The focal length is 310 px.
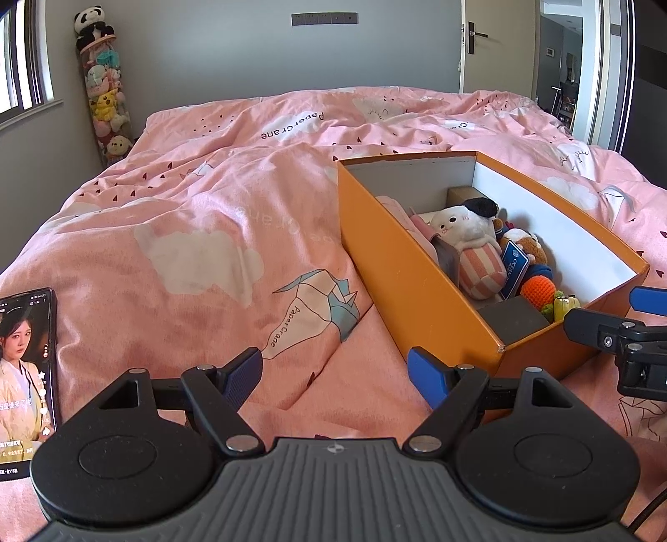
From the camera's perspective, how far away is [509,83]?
1.775 meters

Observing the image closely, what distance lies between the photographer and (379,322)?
0.307 meters

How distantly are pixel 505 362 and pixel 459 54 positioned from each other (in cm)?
237.9

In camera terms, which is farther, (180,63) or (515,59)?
(515,59)

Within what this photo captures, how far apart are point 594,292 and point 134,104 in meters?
2.393

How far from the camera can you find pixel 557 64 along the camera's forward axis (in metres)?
2.940

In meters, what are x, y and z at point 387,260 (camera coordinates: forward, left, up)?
(0.260, -0.045, 0.014)

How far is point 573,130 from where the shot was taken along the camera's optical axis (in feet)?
7.995

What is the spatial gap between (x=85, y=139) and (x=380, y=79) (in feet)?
6.592

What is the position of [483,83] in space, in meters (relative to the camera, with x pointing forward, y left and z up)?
(1.769, -1.098, 1.426)

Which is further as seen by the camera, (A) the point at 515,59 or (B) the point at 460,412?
(A) the point at 515,59

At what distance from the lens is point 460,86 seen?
5.915ft

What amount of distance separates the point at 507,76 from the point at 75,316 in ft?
8.829

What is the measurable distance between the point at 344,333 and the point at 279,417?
0.113 m

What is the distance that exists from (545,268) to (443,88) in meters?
2.143

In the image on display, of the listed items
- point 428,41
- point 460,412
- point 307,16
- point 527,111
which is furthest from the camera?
point 428,41

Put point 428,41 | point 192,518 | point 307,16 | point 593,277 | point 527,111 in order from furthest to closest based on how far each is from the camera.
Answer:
point 428,41
point 307,16
point 527,111
point 593,277
point 192,518

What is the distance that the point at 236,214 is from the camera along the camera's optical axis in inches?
14.35

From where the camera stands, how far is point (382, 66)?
1740mm

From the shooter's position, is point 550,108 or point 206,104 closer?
point 206,104

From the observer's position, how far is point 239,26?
1.412 meters

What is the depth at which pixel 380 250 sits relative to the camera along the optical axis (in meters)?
0.272

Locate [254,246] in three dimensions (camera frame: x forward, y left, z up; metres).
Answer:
(0.342, 0.089, 0.035)
